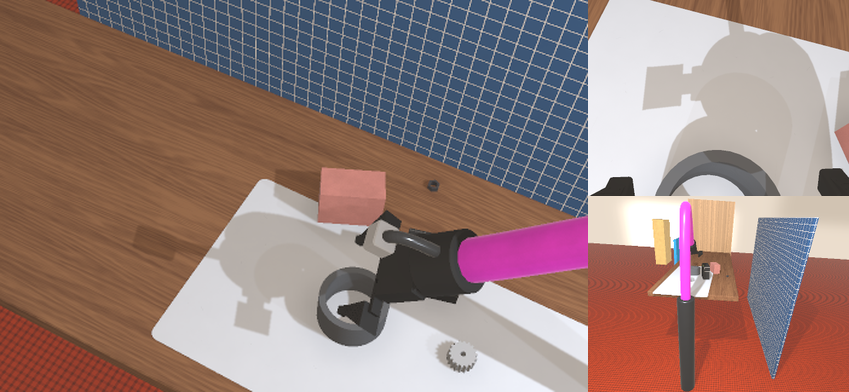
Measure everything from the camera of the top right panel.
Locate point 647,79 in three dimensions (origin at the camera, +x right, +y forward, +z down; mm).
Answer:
(-72, 280, -18)

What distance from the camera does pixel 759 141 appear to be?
27.3 centimetres

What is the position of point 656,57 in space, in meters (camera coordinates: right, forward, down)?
(-0.066, 0.294, -0.043)

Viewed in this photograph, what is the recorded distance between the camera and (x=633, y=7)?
1.044 feet

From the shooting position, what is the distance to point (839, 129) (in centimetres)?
28.6

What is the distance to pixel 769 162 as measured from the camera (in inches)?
10.47

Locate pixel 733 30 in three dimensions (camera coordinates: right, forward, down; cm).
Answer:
(1.8, 33.0, -8.0)

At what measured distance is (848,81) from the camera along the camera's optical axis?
0.328 metres

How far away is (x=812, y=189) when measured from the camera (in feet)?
0.860

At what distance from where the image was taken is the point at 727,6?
1.140 feet

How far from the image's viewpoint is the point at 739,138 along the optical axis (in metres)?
0.271

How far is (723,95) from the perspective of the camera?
289 millimetres
